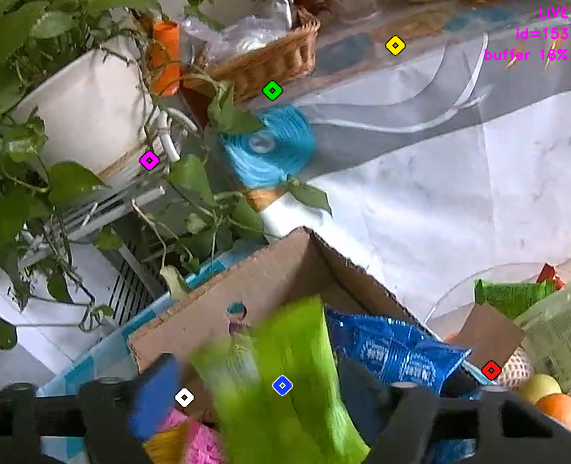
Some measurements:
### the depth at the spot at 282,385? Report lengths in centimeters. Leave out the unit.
12.5

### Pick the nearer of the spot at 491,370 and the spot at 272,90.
spot at 491,370

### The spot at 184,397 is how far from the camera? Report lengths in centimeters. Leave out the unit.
35.1

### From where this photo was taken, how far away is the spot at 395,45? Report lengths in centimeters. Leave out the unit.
46.8

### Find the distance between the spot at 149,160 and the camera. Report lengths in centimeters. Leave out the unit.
45.0

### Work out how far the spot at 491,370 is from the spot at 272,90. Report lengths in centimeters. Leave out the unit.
42.1

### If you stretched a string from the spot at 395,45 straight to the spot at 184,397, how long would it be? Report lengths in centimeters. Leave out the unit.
46.3

